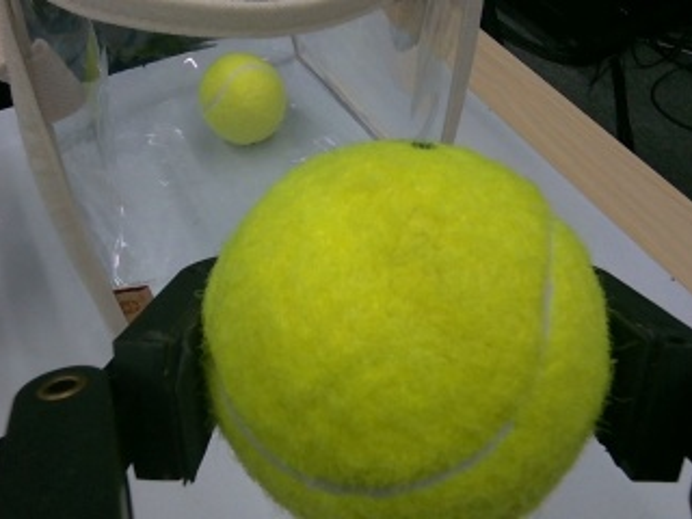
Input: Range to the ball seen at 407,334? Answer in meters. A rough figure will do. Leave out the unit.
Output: 0.06
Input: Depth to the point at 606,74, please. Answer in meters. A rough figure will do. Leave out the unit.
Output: 1.48
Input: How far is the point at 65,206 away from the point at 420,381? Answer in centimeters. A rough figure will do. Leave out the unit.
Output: 19
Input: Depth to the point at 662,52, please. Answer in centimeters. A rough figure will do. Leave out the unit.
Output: 153
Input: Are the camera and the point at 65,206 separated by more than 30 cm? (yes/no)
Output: no
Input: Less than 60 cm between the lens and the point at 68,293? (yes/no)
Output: yes
